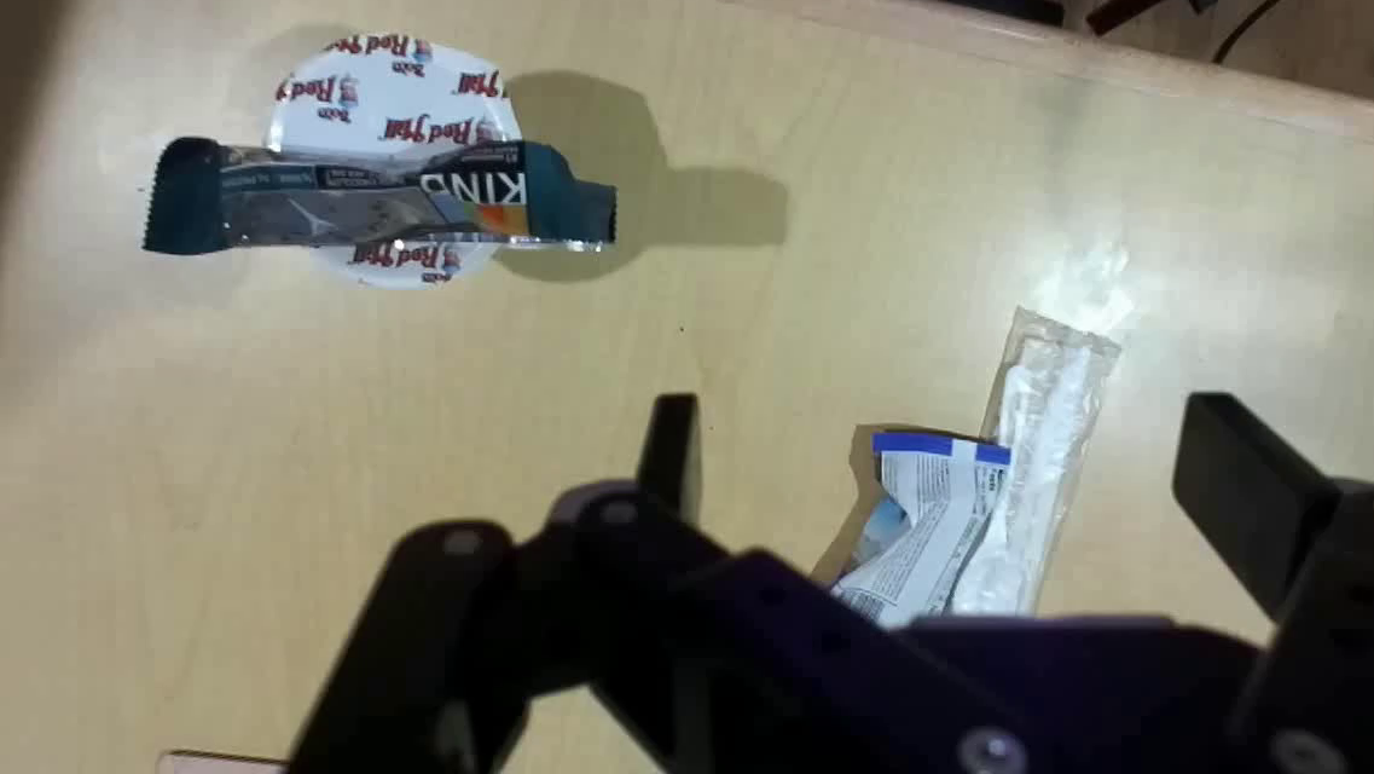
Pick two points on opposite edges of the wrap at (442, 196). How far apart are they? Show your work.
Physical span ≈ 16.2 cm
Endpoints: (151, 196), (614, 196)
Span in the image = 614 - 151 = 463 px
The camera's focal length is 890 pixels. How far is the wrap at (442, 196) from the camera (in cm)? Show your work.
Distance = focal length * physical span / span in the image = 890 * 16.2 / 463 = 31.1 cm
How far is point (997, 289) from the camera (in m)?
0.448
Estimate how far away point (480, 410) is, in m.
0.440
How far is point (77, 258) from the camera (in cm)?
41.6
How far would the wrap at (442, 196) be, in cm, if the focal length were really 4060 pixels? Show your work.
Distance = focal length * physical span / span in the image = 4060 * 16.2 / 463 = 142.1 cm
